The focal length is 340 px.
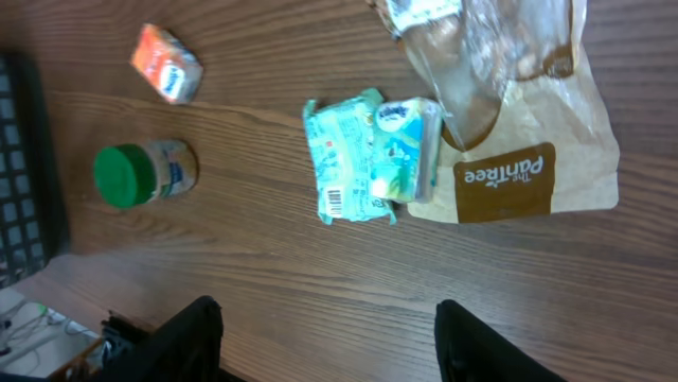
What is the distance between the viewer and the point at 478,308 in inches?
12.20

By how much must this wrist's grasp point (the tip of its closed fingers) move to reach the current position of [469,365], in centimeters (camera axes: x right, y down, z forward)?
(2.9, 0.3, -2.2)

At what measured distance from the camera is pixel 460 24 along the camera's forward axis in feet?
0.773

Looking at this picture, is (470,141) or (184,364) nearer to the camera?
(184,364)

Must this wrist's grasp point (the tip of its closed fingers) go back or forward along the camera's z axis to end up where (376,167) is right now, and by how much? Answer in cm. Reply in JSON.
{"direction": "forward", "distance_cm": 17.3}

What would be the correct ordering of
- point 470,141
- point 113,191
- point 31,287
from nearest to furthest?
point 470,141, point 113,191, point 31,287

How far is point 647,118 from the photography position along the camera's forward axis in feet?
0.758

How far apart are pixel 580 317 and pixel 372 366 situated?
20.7 centimetres

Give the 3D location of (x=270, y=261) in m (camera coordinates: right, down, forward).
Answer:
(-0.076, 0.084, 0.402)

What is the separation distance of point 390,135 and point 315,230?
15.2 centimetres

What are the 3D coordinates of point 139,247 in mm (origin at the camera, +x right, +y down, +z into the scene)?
(-290, 86, 504)

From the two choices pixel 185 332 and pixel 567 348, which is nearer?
pixel 185 332

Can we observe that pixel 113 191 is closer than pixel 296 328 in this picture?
Yes

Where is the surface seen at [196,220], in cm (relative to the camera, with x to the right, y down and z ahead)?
(-17.8, 3.9, 43.9)

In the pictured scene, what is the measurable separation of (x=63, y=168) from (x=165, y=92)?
31.2 cm

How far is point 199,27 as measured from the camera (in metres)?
0.370

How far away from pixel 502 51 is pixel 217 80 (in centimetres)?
28.3

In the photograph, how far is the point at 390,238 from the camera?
0.331 meters

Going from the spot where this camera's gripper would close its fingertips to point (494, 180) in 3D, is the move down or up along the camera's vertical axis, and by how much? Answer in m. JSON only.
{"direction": "up", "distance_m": 0.041}

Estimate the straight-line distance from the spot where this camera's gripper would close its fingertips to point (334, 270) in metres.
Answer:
0.277

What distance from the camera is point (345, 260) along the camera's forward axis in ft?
1.174

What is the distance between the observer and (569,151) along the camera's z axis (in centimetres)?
23.5

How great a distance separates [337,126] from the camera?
0.959 ft

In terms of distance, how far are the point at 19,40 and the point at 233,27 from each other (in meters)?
0.410

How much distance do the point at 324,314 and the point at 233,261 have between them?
132mm

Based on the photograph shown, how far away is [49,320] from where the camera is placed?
1986 millimetres

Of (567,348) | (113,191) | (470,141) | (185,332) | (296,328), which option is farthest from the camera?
(296,328)
